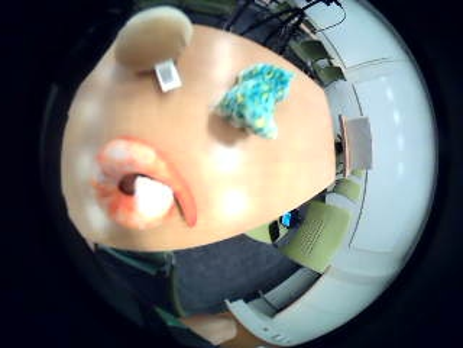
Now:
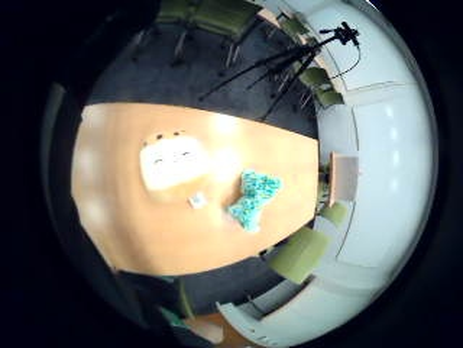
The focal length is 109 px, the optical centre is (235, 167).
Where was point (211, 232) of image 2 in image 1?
[190, 135]
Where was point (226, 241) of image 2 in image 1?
[221, 164]
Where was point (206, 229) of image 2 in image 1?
[179, 125]
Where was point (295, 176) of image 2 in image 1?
[311, 104]
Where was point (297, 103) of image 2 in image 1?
hidden
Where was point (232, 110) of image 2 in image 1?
hidden
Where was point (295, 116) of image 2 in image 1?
hidden
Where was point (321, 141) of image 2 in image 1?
hidden
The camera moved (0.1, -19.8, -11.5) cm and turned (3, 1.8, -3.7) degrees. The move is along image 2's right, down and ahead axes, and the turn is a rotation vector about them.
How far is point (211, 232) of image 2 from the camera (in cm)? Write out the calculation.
In image 1: (190, 135)
Lens distortion: too large to triangulate
Depth ≈ 24.1 cm
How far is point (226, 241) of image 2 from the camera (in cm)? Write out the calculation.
In image 1: (221, 164)
Lens distortion: too large to triangulate
Depth ≈ 26.0 cm
